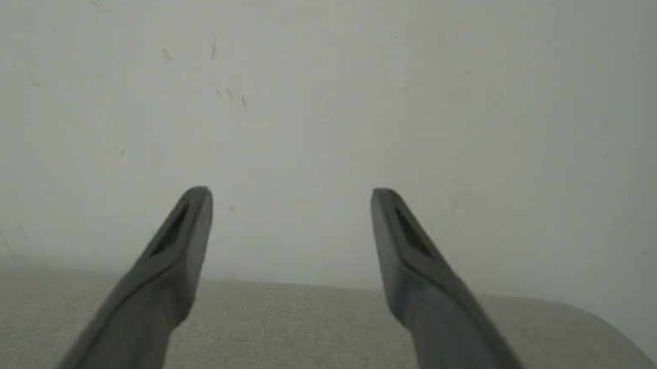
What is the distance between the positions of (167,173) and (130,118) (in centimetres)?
8.6

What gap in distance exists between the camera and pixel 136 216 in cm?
58.4

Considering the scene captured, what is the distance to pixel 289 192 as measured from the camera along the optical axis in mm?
551

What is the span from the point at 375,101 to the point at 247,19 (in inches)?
6.97

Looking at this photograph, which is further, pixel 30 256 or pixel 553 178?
pixel 30 256

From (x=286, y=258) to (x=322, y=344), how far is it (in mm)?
221

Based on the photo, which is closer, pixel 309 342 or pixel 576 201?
pixel 309 342

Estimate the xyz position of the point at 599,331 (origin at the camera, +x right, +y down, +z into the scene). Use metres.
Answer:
(0.269, 0.145, 0.446)

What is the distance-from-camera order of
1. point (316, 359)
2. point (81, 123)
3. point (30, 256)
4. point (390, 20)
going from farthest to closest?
point (30, 256), point (81, 123), point (390, 20), point (316, 359)

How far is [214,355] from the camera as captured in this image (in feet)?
1.19

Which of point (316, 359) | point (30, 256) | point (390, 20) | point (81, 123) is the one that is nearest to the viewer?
point (316, 359)

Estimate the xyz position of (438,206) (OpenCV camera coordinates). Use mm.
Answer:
(137, 26, 542)

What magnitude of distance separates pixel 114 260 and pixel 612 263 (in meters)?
0.68

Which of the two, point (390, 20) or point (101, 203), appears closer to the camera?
point (390, 20)

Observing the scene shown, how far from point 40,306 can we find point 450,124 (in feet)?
1.59

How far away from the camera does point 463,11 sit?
44.6 centimetres

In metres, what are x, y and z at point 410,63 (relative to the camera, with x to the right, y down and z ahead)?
(0.092, -0.136, 0.471)

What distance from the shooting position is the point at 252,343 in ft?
1.24

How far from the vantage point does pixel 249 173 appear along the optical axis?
543mm

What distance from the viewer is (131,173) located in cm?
55.6

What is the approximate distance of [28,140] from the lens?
547 mm

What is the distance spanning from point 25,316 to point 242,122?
11.99 inches

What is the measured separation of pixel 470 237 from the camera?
55.7 centimetres
